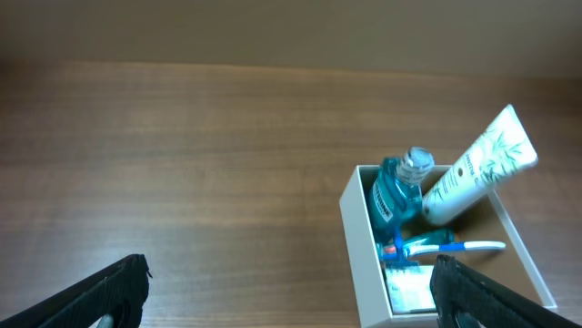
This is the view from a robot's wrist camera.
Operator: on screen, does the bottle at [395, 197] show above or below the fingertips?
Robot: In the photo, the bottle at [395, 197] is above the fingertips.
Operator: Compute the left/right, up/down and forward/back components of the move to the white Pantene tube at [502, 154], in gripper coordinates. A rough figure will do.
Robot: It's 23cm to the right, 6cm down and 22cm forward in the gripper's frame.
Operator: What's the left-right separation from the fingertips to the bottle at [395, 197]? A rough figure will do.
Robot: It comes to 12cm to the right.
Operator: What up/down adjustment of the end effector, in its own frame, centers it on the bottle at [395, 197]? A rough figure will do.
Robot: The up/down offset of the bottle at [395, 197] from the tool axis, in the gripper's own frame, is 11cm down.
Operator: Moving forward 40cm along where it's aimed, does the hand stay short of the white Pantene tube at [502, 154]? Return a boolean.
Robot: false
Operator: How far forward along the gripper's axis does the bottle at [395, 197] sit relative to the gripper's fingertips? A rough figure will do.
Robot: Around 22cm forward.
